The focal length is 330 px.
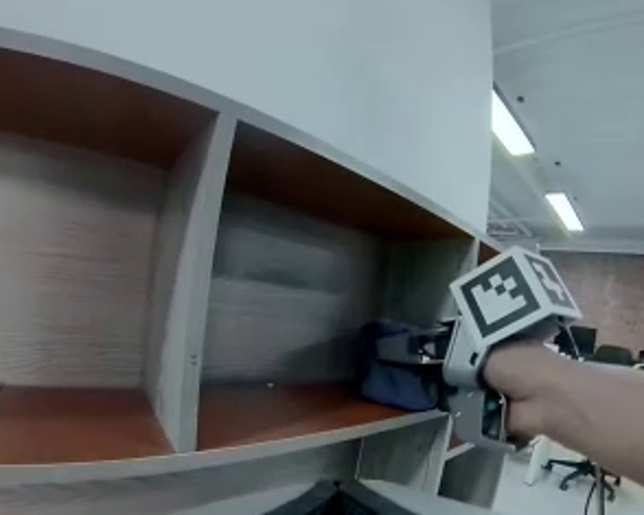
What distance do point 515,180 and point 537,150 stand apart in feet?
2.399

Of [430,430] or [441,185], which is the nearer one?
[430,430]

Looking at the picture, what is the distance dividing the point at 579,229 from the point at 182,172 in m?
4.783

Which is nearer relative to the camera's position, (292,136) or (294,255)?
(292,136)

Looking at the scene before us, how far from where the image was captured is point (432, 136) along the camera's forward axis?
57.6 centimetres

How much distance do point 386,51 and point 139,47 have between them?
37.5cm

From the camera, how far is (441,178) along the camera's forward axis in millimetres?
590

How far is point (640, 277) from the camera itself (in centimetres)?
366.6

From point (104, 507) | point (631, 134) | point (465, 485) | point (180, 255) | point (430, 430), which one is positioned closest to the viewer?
point (180, 255)

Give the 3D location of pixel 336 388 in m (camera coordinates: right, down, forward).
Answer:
(0.016, 0.157, 0.372)

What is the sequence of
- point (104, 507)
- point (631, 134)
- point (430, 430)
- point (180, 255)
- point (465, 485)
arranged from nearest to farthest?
point (180, 255)
point (104, 507)
point (430, 430)
point (465, 485)
point (631, 134)

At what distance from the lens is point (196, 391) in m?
0.177

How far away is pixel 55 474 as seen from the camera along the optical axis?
0.125m

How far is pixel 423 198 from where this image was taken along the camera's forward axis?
0.315 meters

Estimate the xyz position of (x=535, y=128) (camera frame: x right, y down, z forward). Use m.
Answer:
(1.893, -1.245, 2.653)

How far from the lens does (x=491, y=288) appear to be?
0.805ft

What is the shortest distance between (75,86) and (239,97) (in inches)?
8.14

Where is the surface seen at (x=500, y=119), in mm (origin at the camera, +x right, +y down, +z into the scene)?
(1149, -950, 1994)

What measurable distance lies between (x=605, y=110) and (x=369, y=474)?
3.166 meters

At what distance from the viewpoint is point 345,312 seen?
431 millimetres

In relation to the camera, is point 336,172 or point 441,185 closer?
point 336,172

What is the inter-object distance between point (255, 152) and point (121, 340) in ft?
0.643

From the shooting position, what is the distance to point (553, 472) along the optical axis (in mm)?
1959
